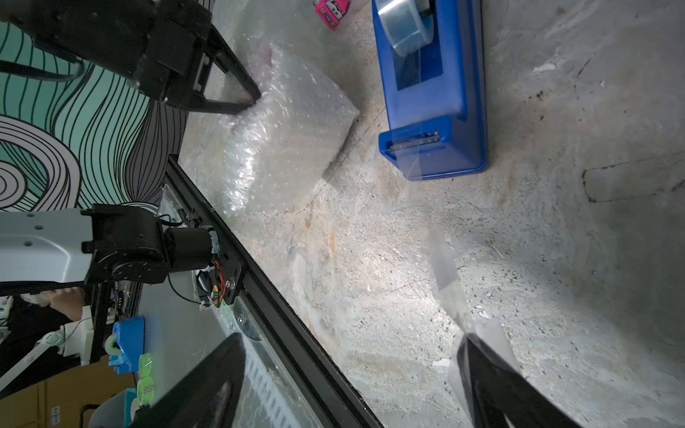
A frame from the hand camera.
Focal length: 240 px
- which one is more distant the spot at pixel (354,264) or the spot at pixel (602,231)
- That would be the spot at pixel (354,264).
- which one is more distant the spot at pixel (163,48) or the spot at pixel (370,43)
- That would be the spot at pixel (370,43).
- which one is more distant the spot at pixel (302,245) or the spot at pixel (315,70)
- That would be the spot at pixel (302,245).
